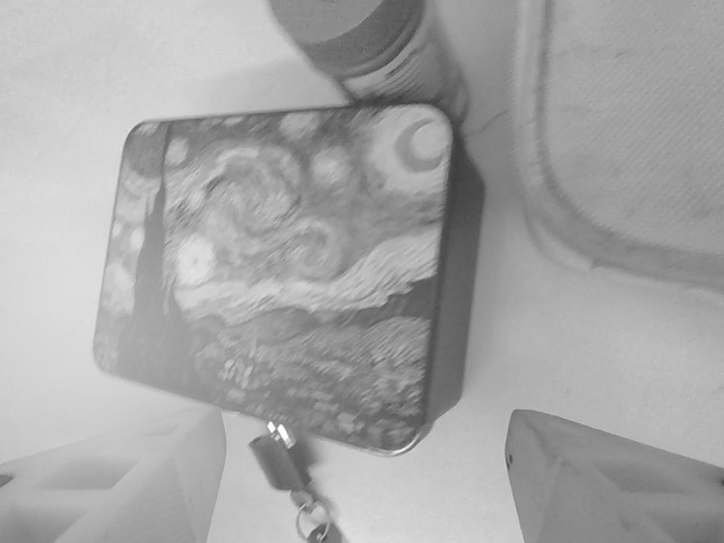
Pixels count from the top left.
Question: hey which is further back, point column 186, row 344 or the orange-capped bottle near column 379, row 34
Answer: point column 186, row 344

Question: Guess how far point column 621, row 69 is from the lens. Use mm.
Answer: 121

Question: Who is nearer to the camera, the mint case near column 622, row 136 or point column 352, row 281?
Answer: mint case near column 622, row 136

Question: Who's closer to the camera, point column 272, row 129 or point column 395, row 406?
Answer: point column 395, row 406

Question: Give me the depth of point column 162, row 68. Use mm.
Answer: 332

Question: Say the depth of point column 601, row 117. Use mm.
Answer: 122

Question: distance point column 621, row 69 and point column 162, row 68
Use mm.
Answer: 321

